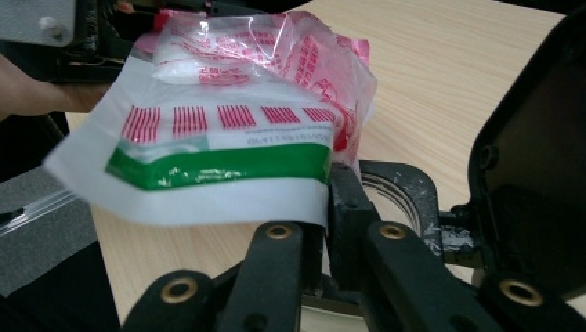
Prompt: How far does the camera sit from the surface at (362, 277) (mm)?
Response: The depth is 75 mm.

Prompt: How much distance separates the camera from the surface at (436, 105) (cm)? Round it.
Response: Looks like 31 cm.

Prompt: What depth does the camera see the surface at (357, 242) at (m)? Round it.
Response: About 0.08 m from the camera.

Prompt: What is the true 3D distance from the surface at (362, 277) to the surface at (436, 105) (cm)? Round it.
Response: Around 28 cm, point to point.

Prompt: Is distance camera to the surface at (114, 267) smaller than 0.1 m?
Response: nope

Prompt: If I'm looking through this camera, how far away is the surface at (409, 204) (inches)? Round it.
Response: 5 in.

